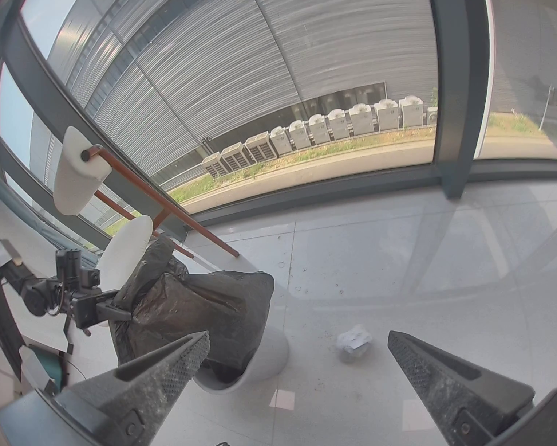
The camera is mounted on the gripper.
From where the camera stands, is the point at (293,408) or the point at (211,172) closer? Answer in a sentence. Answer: That's the point at (293,408).
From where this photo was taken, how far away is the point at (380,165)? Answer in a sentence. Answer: Its depth is about 721 mm.
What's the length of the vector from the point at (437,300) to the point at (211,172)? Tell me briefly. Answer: Roughly 1059 mm in a straight line.
